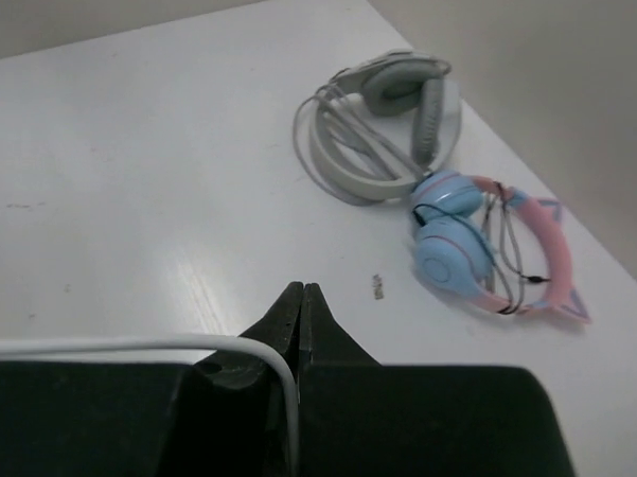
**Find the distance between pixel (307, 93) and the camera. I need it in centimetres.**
62.1cm.

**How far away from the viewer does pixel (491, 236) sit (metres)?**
0.506m.

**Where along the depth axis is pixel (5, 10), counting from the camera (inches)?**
21.3in.

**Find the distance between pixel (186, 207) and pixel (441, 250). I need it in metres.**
0.300m.

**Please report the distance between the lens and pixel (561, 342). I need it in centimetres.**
47.3cm.

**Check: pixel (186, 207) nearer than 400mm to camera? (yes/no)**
No.

